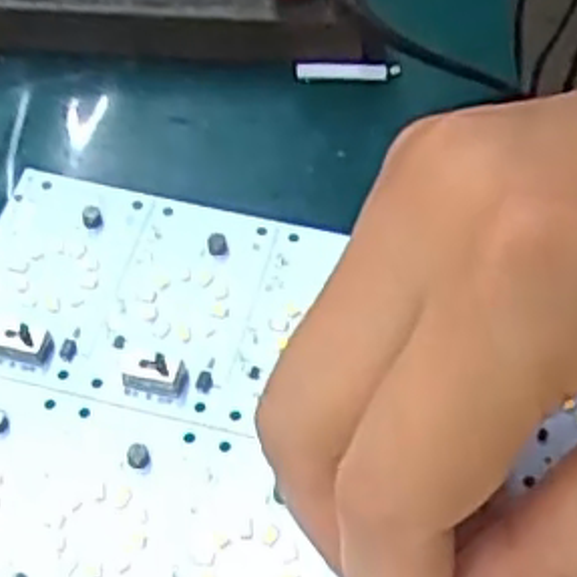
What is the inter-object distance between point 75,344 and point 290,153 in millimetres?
126

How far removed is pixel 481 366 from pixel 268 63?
0.238 metres

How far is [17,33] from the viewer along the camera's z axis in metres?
0.375

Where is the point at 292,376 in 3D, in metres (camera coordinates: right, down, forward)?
(0.001, 0.015, 0.185)

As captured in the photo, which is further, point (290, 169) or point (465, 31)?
point (465, 31)

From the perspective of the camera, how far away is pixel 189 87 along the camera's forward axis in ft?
1.220

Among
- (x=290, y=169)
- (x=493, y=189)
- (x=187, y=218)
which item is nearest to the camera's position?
(x=493, y=189)

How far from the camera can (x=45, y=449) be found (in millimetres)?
237

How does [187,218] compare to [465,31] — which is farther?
[465,31]

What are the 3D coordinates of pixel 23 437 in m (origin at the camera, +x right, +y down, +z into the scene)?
(-0.057, 0.032, 0.238)

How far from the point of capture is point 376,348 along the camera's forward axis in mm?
175

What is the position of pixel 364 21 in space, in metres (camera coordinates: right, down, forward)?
(0.024, -0.084, 0.360)

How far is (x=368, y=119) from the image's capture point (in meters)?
0.369

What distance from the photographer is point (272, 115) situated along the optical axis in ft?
1.198

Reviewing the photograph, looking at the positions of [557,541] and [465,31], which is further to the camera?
[465,31]

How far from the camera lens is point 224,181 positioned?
1.134 ft

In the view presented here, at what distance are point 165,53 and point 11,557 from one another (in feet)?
0.670

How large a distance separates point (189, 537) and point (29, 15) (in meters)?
0.210

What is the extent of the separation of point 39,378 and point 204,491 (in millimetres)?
47

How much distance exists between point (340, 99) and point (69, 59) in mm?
92

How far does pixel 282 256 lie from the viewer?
26.9cm

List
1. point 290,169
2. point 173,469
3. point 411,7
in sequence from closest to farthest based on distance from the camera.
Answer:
point 173,469
point 290,169
point 411,7

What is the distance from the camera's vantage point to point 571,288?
0.155 meters
